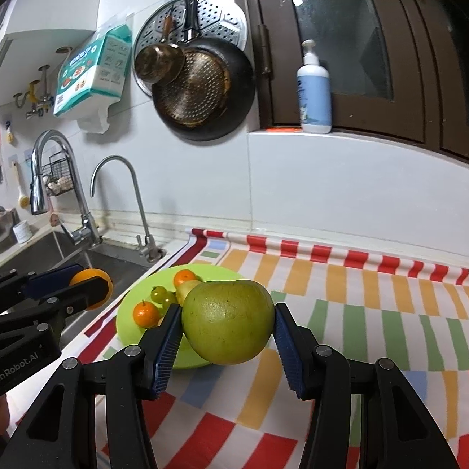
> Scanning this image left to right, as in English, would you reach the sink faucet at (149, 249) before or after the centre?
Before.
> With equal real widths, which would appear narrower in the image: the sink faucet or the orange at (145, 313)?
The sink faucet.
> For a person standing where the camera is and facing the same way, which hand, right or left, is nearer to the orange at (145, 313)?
Left.
